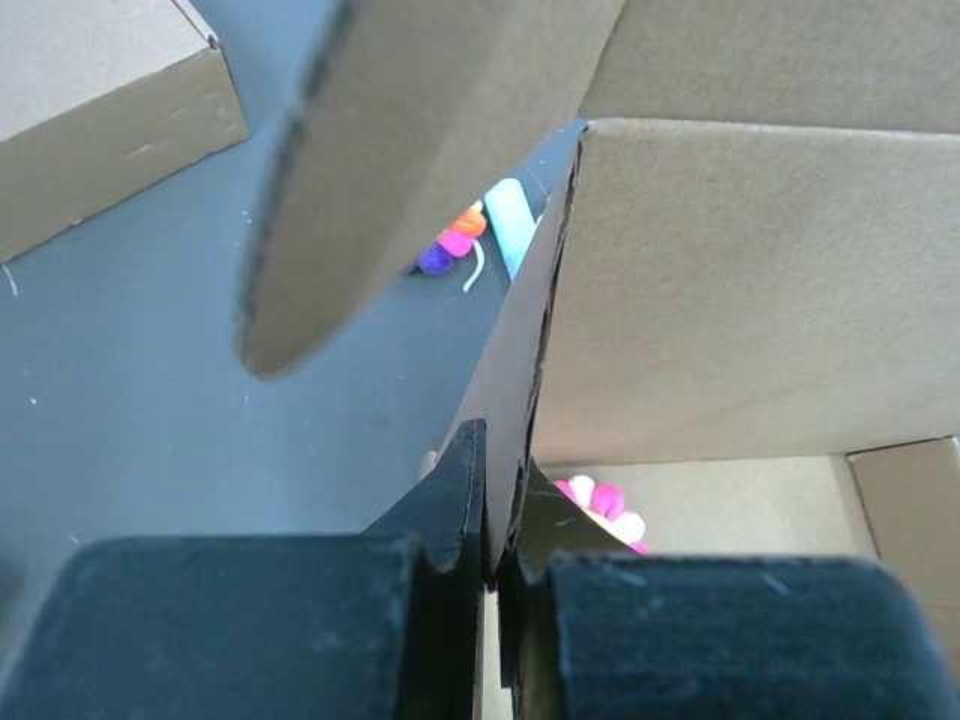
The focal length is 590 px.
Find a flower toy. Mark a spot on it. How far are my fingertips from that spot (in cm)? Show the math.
Where the fingertips would meet: pixel (491, 436), depth ~ 14.9 cm
Flower toy: pixel (602, 501), depth ~ 28.3 cm
Ahead = object depth - fingertip depth = 28.3 - 14.9 = 13.4 cm
Right of the fingertips ~ 5.4 cm
Down from the fingertips ~ 4.9 cm
Straight-line distance = sqrt(ahead**2 + right**2 + down**2) = sqrt(13.4**2 + 5.4**2 + 4.9**2) = 15.3 cm
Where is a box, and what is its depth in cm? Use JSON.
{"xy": [117, 96], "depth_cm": 26.1}
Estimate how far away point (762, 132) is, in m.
0.107
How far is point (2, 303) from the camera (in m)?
0.281
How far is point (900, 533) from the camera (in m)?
0.317
